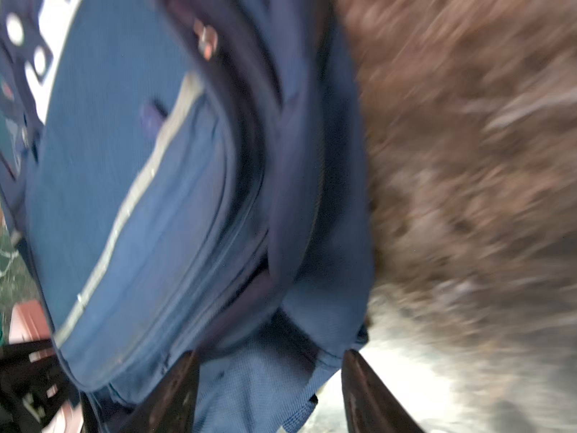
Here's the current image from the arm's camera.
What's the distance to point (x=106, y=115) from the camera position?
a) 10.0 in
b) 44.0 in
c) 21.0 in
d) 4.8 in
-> d
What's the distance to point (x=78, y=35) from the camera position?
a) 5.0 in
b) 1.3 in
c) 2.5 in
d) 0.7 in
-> a
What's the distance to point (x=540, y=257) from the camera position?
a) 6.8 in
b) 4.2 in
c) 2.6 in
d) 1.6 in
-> b
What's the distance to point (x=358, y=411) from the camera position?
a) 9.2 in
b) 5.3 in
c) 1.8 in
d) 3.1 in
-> d
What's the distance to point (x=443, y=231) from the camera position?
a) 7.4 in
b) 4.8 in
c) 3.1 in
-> b
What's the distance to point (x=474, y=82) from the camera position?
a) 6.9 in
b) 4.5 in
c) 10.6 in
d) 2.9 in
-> b
